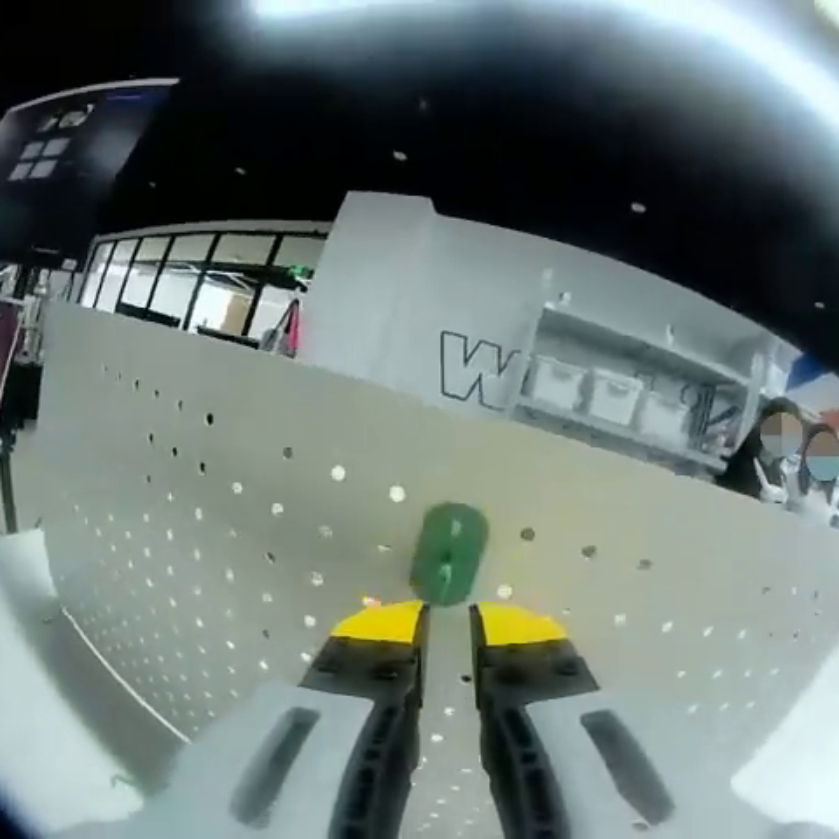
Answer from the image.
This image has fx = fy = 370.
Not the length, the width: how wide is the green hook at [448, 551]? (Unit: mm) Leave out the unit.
25
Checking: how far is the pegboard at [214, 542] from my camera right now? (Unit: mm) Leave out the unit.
158
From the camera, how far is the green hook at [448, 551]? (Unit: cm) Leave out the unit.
13.7
